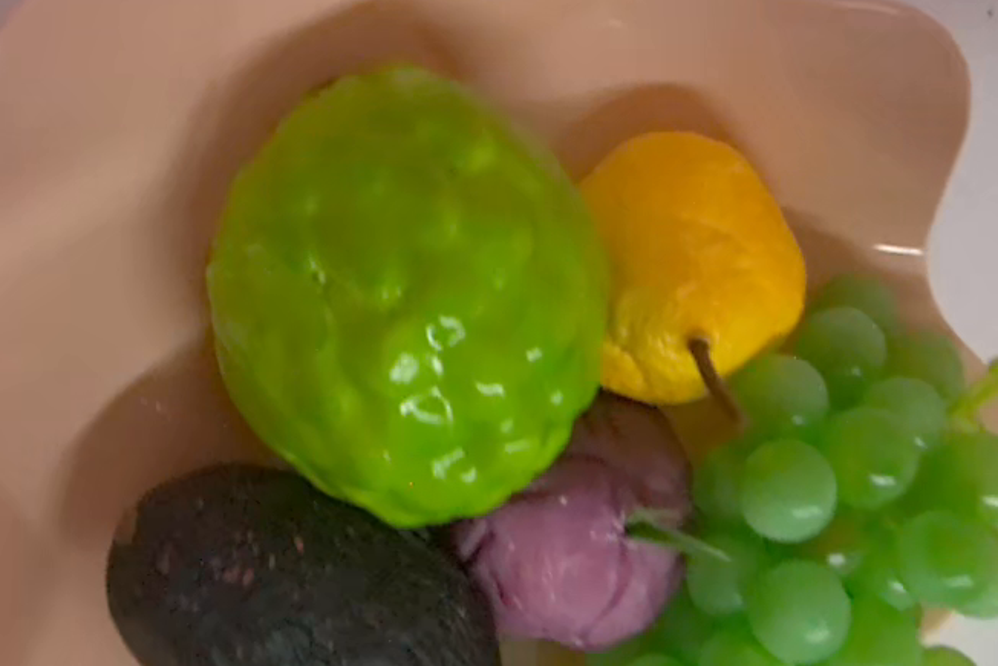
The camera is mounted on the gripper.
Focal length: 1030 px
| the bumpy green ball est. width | 7.1 cm |
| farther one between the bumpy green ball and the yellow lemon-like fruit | The yellow lemon-like fruit |
